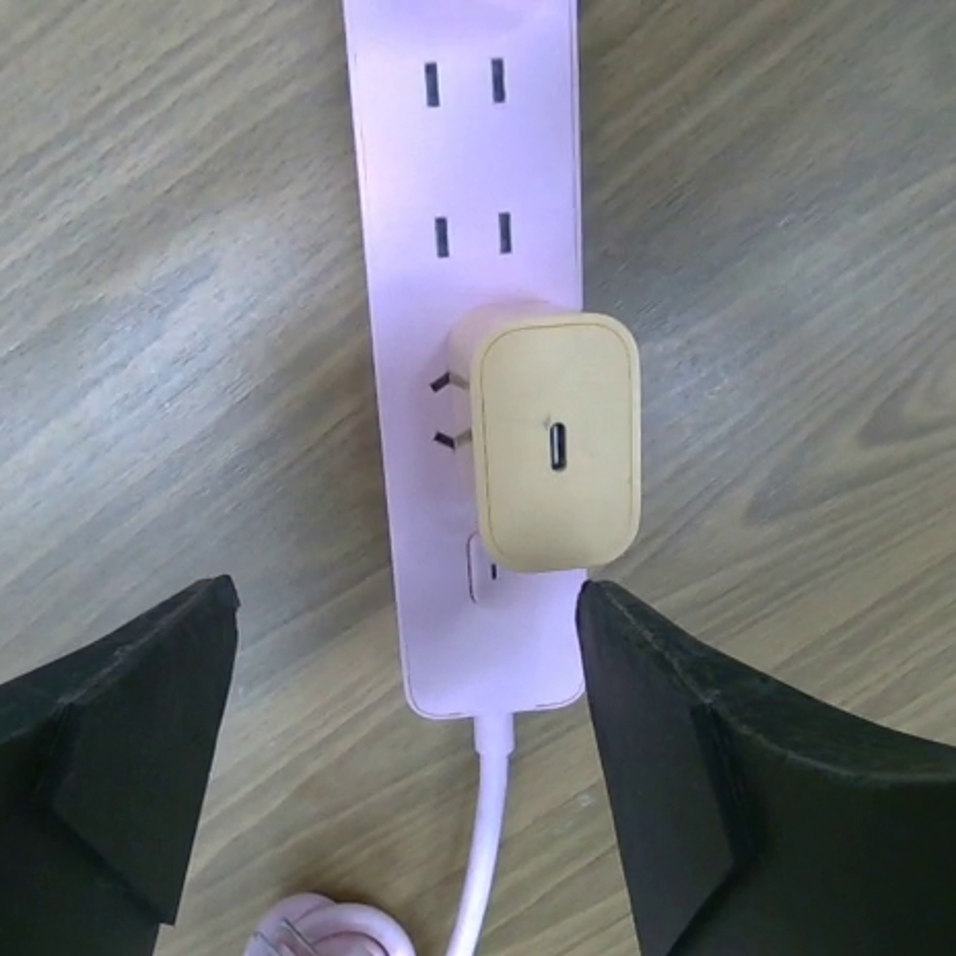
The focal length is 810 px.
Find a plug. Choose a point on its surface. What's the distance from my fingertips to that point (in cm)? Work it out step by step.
Where the fingertips would meet: pixel (406, 594), depth ≈ 14.9 cm
Plug: pixel (549, 376), depth ≈ 12.7 cm
Ahead = object depth - fingertip depth = 12.7 - 14.9 = -2.2 cm
Right of the fingertips ≈ 2.3 cm
Down from the fingertips ≈ -3.7 cm
Distance = √(ahead² + right² + down²) = √((-2.2)² + 2.3² + (-3.7)²) = 4.9 cm
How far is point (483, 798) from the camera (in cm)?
21.6
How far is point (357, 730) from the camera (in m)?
0.221
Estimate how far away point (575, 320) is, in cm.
12.6
